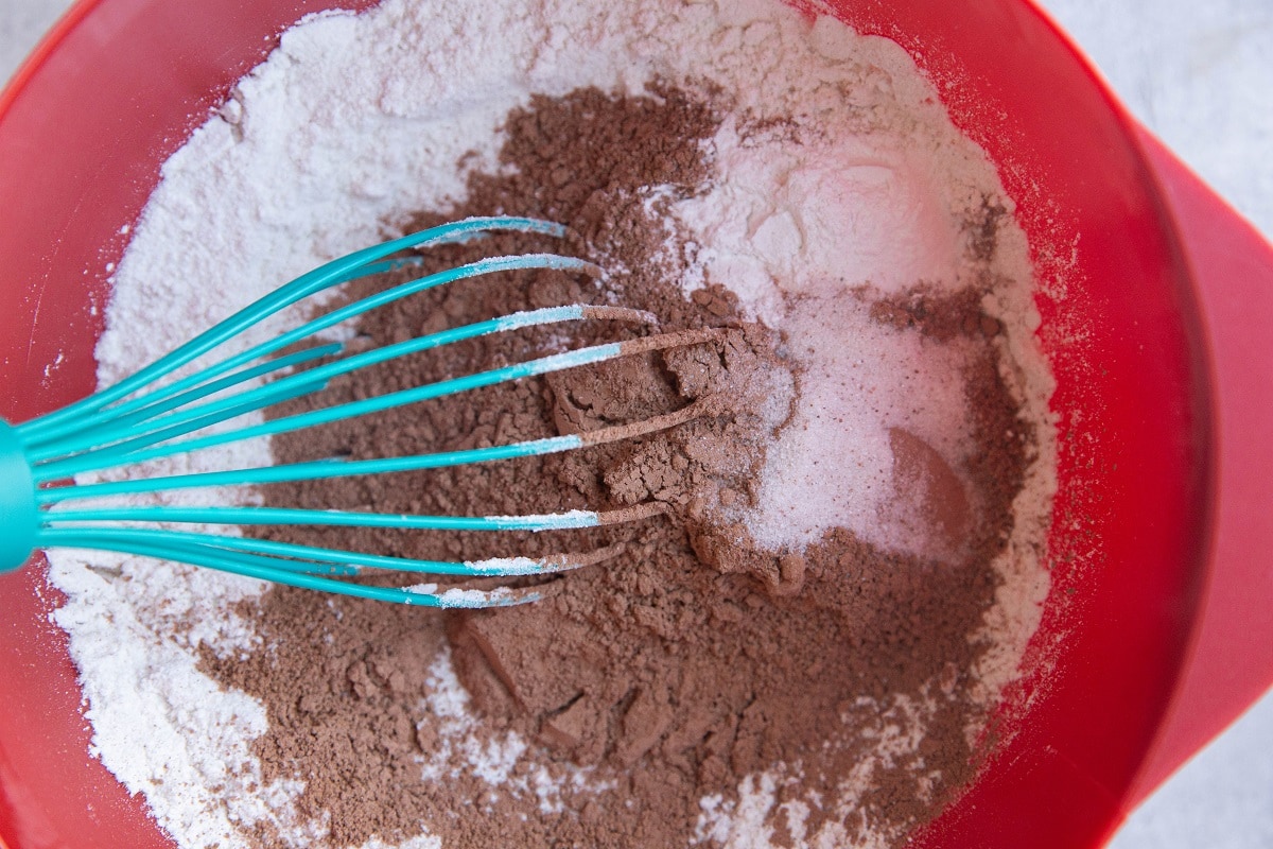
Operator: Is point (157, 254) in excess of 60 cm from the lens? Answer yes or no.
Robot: No.
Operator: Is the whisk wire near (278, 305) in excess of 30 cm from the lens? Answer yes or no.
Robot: No.
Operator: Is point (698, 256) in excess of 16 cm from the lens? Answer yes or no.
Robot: Yes.
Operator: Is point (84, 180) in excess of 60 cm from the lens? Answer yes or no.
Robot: No.
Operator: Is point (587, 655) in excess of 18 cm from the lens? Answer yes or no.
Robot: Yes.
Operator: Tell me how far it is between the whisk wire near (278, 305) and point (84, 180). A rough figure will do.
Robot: 0.05 m.
